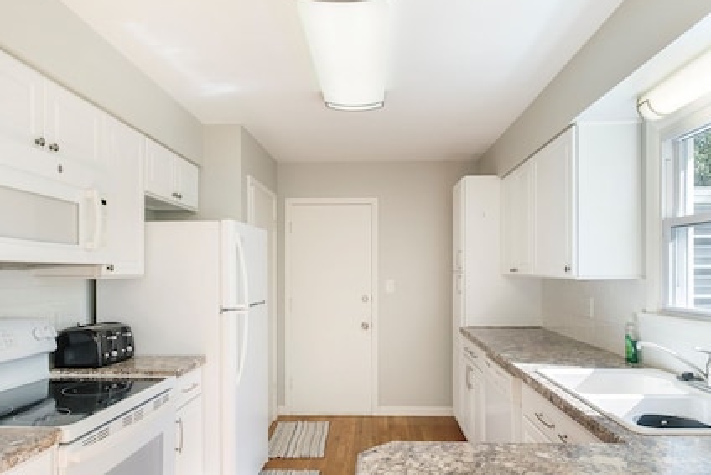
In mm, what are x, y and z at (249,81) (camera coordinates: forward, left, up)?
(2562, 573, 833)

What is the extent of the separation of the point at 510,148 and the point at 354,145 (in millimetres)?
1217

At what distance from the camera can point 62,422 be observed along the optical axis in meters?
1.46

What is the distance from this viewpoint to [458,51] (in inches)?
87.3

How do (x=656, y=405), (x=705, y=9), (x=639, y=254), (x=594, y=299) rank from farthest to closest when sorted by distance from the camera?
(x=594, y=299)
(x=639, y=254)
(x=656, y=405)
(x=705, y=9)

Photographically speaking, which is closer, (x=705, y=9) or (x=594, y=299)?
(x=705, y=9)

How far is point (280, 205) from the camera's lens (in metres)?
4.34

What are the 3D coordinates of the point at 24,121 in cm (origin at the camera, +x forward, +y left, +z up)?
(164, 114, 39)

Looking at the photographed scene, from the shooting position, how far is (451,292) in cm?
423

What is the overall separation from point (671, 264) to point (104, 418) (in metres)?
2.49

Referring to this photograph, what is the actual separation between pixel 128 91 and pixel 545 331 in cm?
302

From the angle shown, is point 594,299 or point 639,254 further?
point 594,299

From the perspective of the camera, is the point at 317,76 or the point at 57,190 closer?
the point at 57,190

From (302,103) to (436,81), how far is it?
83 cm

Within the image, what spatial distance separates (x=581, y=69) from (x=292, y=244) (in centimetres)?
283

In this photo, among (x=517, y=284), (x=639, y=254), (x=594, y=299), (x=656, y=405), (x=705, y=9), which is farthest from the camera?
(x=517, y=284)

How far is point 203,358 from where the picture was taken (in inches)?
96.9

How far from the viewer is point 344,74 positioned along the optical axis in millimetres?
2227

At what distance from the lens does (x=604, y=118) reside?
227cm

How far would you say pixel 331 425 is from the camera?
3938 mm

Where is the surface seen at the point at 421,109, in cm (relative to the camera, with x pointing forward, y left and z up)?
(300, -42, 80)

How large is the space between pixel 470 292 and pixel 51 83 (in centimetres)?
290

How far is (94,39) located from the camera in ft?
6.75
